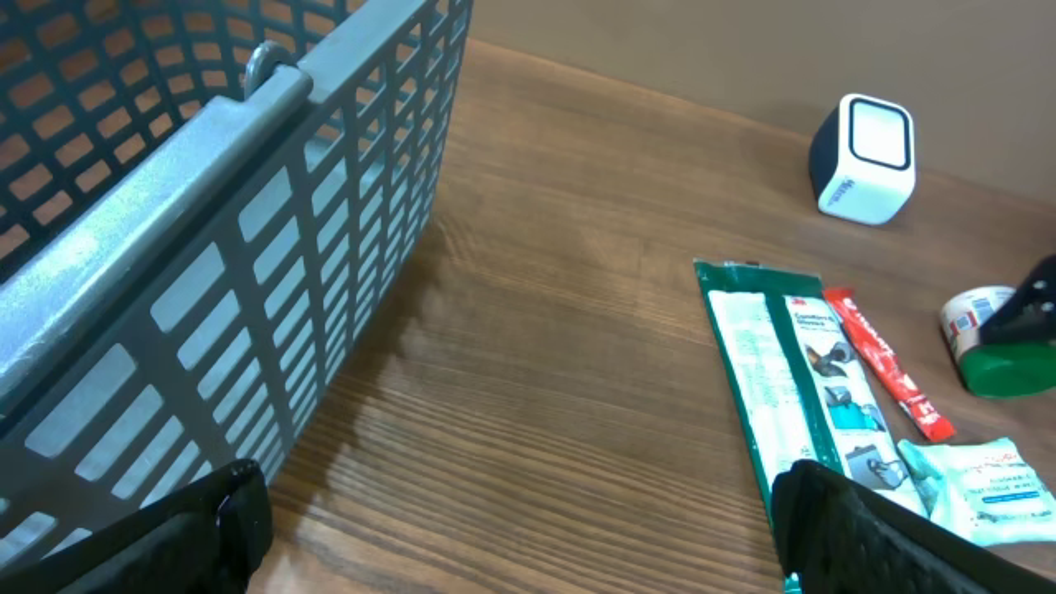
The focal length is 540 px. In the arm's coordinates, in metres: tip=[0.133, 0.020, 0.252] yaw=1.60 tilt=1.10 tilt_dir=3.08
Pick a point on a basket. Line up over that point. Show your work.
Basket: at (221, 164)
Spot straight below the gripper: below the image
Offset right in the image: about -0.075 m
Offset up in the image: about 0.074 m
Image right, in the arm's axes = (cos(yaw), sin(yaw)) = (cos(1.60), sin(1.60)) = (-0.029, 1.000)
Image up, in the arm's axes = (-sin(yaw), cos(yaw)) = (-1.000, -0.029)
Move = offset right * image right + offset up * image up = -0.075 * (-0.029, 1.000) + 0.074 * (-1.000, -0.029) = (-0.072, -0.077) m
New position = tip + move = (0.133, 0.020) + (-0.072, -0.077) = (0.061, -0.057) m
Distance to move = sqrt((-0.072)^2 + (-0.077)^2) = 0.105 m
Lined up before moving (within 0.02 m)? 0.105 >= 0.02, so no
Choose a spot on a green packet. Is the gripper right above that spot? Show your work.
Green packet: at (809, 411)
Spot straight below the gripper: below the image
Offset right in the image: about 0.277 m
Offset up in the image: about 0.152 m
Image right, in the arm's axes = (cos(yaw), sin(yaw)) = (cos(1.60), sin(1.60)) = (-0.029, 1.000)
Image up, in the arm's axes = (-sin(yaw), cos(yaw)) = (-1.000, -0.029)
Move = offset right * image right + offset up * image up = 0.277 * (-0.029, 1.000) + 0.152 * (-1.000, -0.029) = (-0.160, 0.273) m
New position = tip + move = (0.133, 0.020) + (-0.160, 0.273) = (-0.027, 0.293) m
Distance to move = sqrt((-0.160)^2 + 0.273^2) = 0.316 m
Lined up (within 0.02 m)? 0.316 >= 0.02, so no
